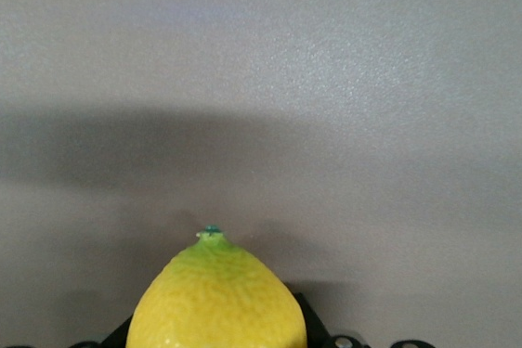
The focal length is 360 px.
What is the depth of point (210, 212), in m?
0.15
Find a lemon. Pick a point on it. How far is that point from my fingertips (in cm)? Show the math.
Where the fingertips would meet: pixel (228, 305), depth ≈ 16.4 cm
Lemon: pixel (217, 328), depth ≈ 9.8 cm
Ahead = object depth − fingertip depth = 9.8 − 16.4 = -6.6 cm
Right of the fingertips ≈ 0.1 cm
Down from the fingertips ≈ -1.8 cm
Distance = √(ahead² + right² + down²) = √((-6.6)² + 0.1² + (-1.8)²) = 6.8 cm
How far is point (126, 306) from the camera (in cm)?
15.3
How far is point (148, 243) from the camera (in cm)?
14.8
